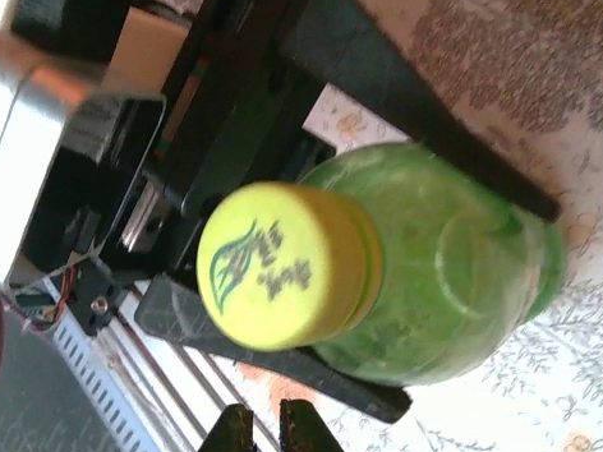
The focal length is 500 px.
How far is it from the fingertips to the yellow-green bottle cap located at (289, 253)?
3.6 centimeters

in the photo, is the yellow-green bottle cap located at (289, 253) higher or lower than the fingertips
higher

